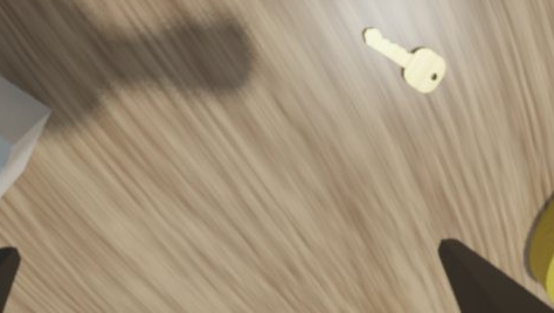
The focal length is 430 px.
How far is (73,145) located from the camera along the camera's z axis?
19.1cm

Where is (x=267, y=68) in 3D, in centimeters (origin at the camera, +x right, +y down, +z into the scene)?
(-0.4, -3.8, 18.2)

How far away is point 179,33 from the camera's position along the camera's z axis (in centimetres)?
17.2

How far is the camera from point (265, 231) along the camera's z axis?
0.221 m

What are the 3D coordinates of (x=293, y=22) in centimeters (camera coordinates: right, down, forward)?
(0.8, -5.6, 17.4)

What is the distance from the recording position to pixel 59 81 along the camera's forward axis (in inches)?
6.93

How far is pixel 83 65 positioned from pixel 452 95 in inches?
6.76

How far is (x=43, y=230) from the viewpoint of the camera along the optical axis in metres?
0.212

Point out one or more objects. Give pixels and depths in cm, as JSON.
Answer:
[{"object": "key", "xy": [411, 63], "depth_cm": 18.3}]

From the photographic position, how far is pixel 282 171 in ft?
0.674

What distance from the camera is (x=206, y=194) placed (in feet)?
0.683

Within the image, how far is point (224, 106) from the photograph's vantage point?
0.189 meters
